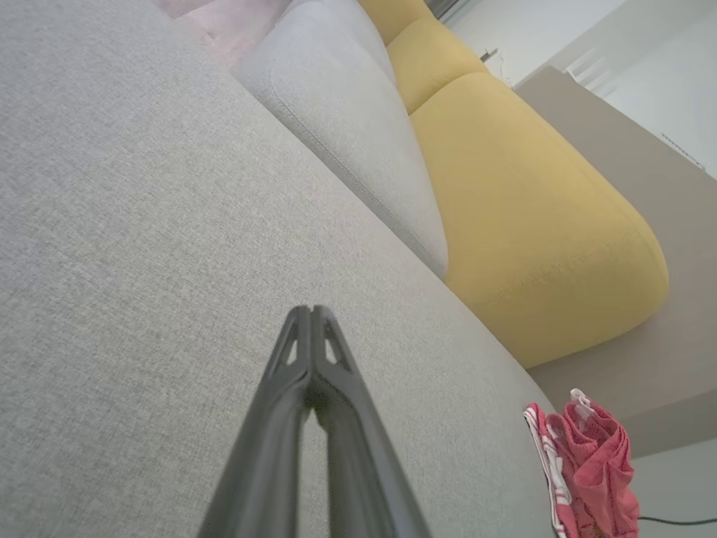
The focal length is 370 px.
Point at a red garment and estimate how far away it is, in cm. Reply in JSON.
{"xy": [589, 436], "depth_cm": 45.1}
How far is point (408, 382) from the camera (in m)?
0.307
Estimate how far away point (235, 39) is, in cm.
147.5
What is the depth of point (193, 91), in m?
0.306
